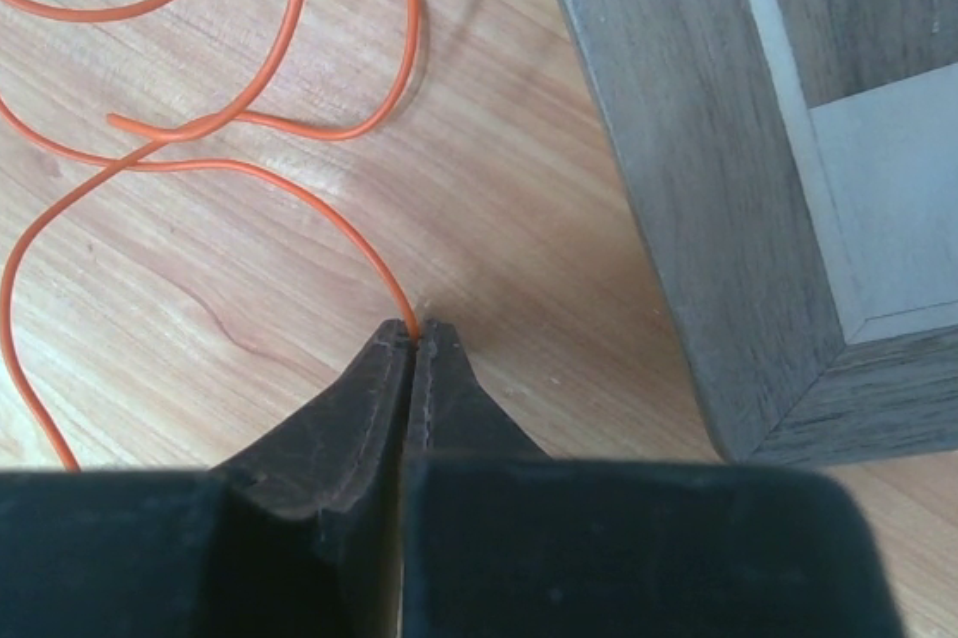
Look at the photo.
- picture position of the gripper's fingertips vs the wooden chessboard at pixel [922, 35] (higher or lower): Lower
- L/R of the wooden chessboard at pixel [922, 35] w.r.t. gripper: Right
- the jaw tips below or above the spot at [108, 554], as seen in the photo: Above
